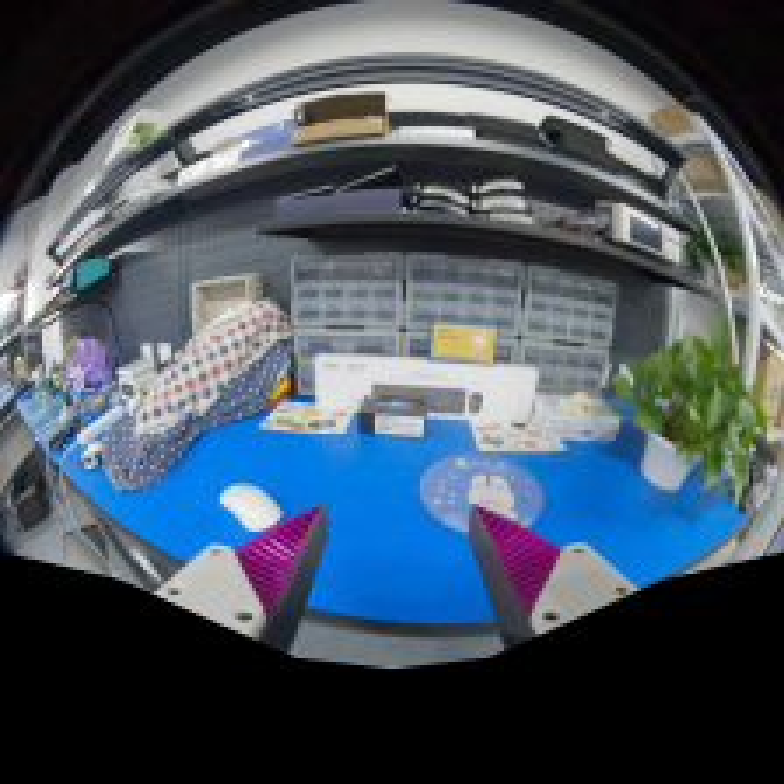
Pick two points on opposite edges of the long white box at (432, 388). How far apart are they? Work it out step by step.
Physical size ~ 53.3 cm
Edge pixels: (315, 380), (535, 396)
Size in pixels = sqrt((535 - 315)**2 + (396 - 380)**2) = 221 px
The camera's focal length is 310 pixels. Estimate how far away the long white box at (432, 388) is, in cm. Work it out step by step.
Depth = focal length * physical size / size in pixels = 310 * 53.3 / 221 = 74.8 cm
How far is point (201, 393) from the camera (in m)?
0.611
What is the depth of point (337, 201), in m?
0.567
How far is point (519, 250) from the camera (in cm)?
75.1
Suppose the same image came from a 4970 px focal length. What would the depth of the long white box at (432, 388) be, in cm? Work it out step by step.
Depth = focal length * physical size / size in pixels = 4970 * 53.3 / 221 = 1198.6 cm
